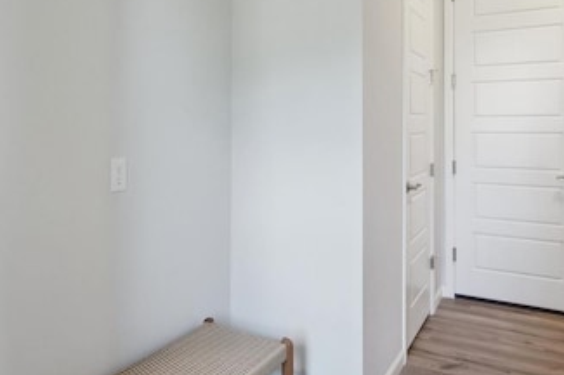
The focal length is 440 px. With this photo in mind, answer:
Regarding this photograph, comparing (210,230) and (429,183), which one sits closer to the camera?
(210,230)

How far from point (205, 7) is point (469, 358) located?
238 centimetres

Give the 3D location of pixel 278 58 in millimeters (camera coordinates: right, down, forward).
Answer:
(-22, -613, 2010)

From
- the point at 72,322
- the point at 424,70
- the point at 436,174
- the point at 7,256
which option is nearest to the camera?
the point at 7,256

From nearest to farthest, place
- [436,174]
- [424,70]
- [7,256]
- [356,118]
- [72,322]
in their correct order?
[7,256] → [72,322] → [356,118] → [424,70] → [436,174]

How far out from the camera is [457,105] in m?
3.45

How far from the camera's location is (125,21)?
5.10ft

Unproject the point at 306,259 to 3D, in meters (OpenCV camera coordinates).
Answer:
(0.10, 0.30, 2.09)

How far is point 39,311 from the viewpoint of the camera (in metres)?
1.39

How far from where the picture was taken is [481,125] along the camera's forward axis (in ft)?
11.1

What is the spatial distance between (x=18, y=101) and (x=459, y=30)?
3139 mm

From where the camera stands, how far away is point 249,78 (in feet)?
6.86

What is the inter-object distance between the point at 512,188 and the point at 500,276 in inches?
25.9

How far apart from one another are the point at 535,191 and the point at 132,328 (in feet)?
9.40

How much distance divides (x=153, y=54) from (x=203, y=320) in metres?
1.21

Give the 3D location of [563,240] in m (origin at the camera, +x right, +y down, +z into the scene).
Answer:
(1.90, 0.32, 3.30)

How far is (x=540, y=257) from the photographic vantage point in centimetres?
338

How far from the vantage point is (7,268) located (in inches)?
50.3

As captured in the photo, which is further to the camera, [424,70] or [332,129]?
[424,70]

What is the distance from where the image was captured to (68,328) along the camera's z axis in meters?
1.50

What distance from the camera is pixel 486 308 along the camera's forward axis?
3.49 meters

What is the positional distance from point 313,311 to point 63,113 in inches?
53.4

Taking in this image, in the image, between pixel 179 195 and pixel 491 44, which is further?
pixel 491 44
